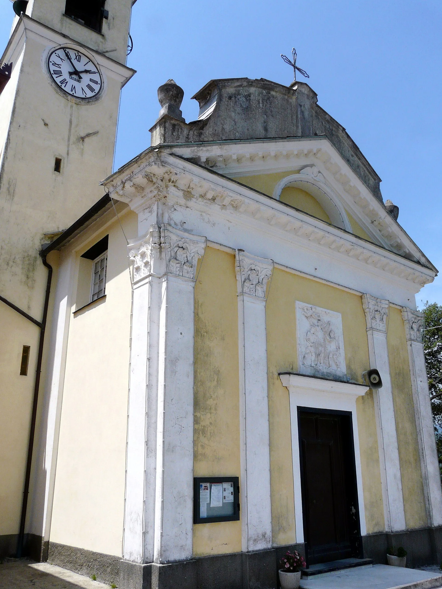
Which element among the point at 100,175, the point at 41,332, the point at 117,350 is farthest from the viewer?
the point at 100,175

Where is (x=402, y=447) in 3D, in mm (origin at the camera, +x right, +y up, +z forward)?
(3721, -3132, 10401)

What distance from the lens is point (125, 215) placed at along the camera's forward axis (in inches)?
331

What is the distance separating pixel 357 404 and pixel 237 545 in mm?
3891

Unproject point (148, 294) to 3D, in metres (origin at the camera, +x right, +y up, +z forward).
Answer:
(-1.03, 0.01, 7.22)

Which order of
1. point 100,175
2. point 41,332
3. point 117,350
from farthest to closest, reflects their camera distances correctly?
point 100,175, point 41,332, point 117,350

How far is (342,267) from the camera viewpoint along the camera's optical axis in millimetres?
10498

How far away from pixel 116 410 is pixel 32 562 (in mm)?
3516

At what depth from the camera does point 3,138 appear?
11660 mm

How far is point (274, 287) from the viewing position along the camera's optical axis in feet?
29.2

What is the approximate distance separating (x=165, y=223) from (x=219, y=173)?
1.62 metres

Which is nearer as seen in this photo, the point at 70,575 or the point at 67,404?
the point at 70,575

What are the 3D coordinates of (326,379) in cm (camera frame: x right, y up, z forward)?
(186, -151, 897)

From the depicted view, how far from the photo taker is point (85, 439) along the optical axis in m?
8.15

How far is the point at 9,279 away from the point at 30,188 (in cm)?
227

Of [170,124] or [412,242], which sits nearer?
[170,124]

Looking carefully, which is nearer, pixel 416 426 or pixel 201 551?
pixel 201 551

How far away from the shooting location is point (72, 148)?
1238cm

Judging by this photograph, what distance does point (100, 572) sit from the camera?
6.96m

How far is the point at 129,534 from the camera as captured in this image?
639 centimetres

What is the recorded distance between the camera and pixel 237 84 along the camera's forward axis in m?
9.38

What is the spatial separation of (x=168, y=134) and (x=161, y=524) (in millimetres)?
5516

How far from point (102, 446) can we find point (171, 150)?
4.49 m
